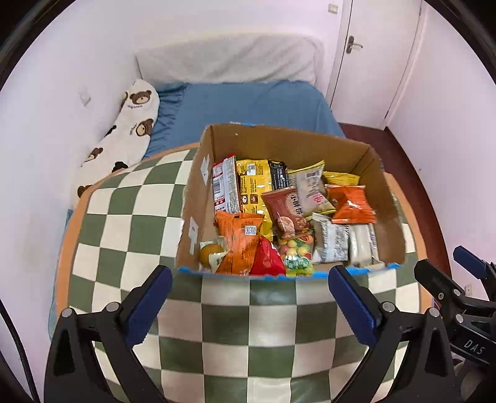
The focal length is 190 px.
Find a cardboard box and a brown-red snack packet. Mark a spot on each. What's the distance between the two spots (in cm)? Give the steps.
Cardboard box: at (300, 148), depth ≈ 36.1 cm
Brown-red snack packet: at (283, 205), depth ≈ 32.1 cm
Offset across the image ≈ 12.2 cm
Depth offset = 36.1 - 32.1 = 4.0 cm
Distance = √(offset across the image² + depth offset²) = √(12.2² + 4.0²) = 12.8 cm
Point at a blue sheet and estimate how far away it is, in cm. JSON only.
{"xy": [188, 108], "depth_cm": 123.6}
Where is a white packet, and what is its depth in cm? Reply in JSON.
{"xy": [331, 237], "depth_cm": 30.3}
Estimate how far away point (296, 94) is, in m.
1.36
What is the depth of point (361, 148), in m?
0.34
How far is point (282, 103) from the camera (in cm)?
132.1
